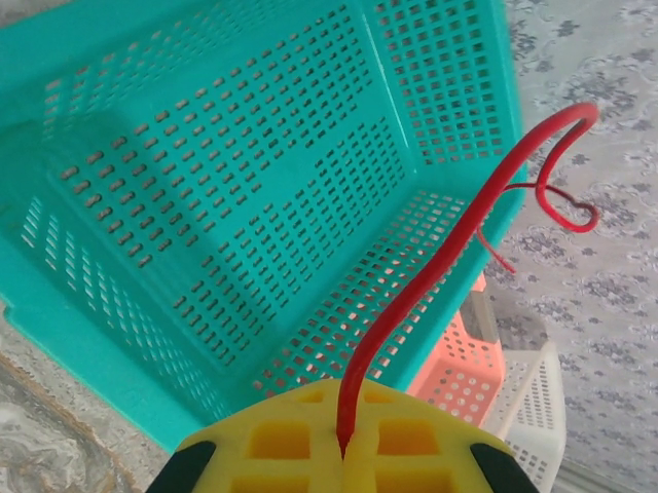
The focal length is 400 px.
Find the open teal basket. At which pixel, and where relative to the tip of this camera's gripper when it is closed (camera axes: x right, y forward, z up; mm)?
(206, 205), offset (-85, 171, 62)

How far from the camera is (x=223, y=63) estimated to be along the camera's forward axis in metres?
0.26

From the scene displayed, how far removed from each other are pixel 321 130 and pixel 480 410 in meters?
0.35

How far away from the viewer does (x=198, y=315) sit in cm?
27.3

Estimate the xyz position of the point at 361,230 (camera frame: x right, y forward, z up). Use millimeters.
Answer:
(25, 373, 15)

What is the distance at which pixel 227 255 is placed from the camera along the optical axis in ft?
0.92

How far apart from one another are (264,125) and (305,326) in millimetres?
157

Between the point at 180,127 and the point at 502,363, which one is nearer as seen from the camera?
the point at 180,127

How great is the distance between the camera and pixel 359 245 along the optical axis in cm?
37.1

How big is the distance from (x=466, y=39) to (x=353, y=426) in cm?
33.5

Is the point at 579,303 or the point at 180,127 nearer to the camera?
the point at 180,127

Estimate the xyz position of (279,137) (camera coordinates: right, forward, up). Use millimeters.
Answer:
(-40, 297, 81)

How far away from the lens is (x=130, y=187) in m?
0.23

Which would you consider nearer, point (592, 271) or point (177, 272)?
point (177, 272)

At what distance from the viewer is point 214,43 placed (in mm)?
234

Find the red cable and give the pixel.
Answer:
(432,277)

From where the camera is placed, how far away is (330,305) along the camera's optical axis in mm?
340

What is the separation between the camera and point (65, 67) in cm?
12.1

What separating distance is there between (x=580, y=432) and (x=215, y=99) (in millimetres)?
783
